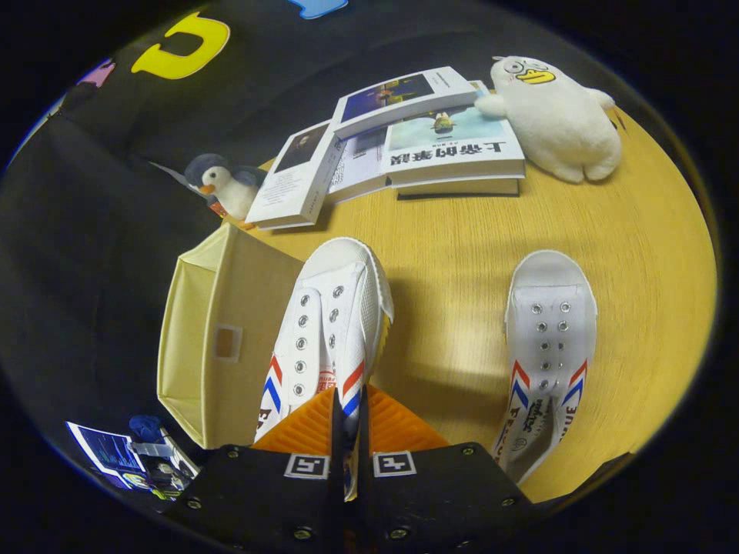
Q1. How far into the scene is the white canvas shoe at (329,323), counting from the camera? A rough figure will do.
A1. 14 centimetres

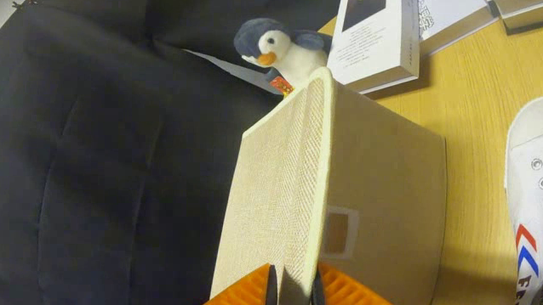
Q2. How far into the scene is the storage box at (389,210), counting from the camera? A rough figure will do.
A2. 20 centimetres

